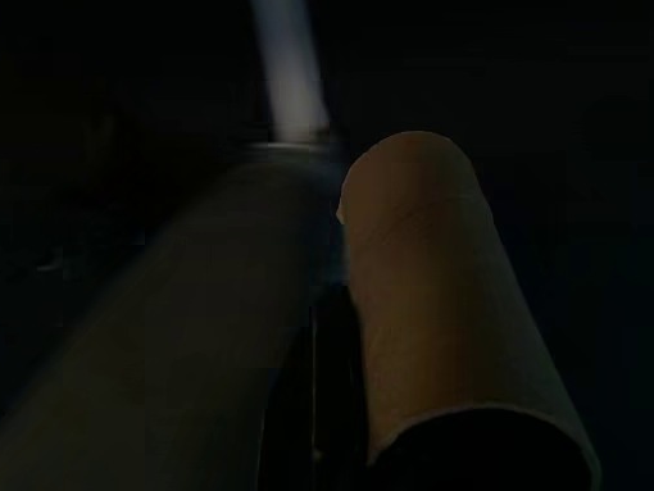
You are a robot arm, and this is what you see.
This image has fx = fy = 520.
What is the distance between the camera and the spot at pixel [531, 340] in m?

0.080

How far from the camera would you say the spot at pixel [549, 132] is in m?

0.544

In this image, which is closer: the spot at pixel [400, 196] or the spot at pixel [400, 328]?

spot at pixel [400, 328]

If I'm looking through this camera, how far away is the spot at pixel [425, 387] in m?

0.070

